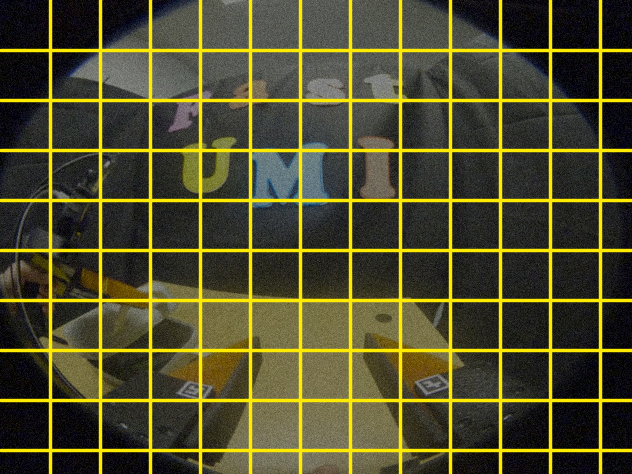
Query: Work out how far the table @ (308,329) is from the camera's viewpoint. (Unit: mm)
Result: around 505 mm
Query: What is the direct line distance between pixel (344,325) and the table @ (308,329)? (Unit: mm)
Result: around 100 mm
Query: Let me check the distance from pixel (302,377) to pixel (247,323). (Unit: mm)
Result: around 252 mm
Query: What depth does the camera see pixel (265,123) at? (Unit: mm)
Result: around 760 mm
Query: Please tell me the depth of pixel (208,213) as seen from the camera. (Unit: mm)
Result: around 794 mm
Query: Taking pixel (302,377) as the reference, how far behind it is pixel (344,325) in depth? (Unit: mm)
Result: around 191 mm
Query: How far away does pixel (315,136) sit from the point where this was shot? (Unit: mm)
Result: around 740 mm
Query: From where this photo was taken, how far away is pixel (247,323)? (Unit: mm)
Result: around 518 mm
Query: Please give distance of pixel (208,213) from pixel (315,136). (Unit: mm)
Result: around 562 mm
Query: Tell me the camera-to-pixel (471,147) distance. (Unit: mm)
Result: around 524 mm
